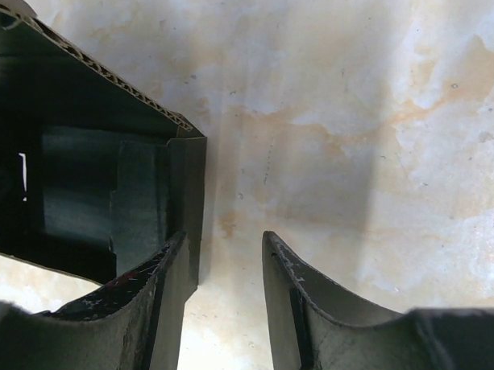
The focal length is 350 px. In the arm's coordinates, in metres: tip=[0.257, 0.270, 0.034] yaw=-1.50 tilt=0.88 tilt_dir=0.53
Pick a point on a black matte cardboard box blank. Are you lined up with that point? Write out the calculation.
Black matte cardboard box blank: pixel (100, 154)
Where the gripper would land, going straight down: (244, 229)
Offset right in the image ≈ -0.085 m
Offset up in the image ≈ 0.035 m
Image right, in the arm's axes = (cos(yaw), sin(yaw)) = (cos(-1.50), sin(-1.50)) = (0.071, -0.997)
Image up, in the arm's axes = (-sin(yaw), cos(yaw)) = (0.997, 0.071)
Move = offset right * image right + offset up * image up = -0.085 * (0.071, -0.997) + 0.035 * (0.997, 0.071) = (0.029, 0.087) m
New position = tip + move = (0.257, 0.270) + (0.029, 0.087) = (0.286, 0.357) m
Length of the move = sqrt(0.029^2 + 0.087^2) = 0.092 m
Lined up (within 0.02 m)? 0.092 >= 0.02, so no
